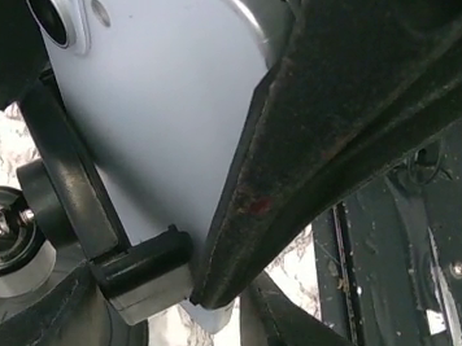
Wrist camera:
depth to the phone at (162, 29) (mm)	82
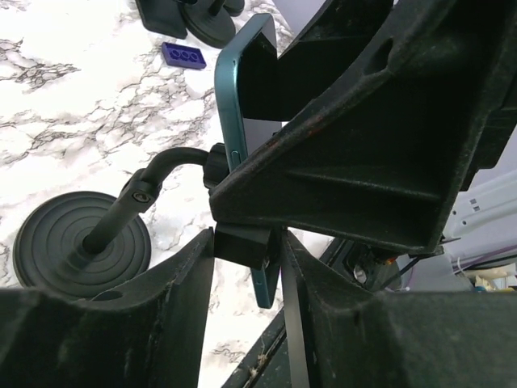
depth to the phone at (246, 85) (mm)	116
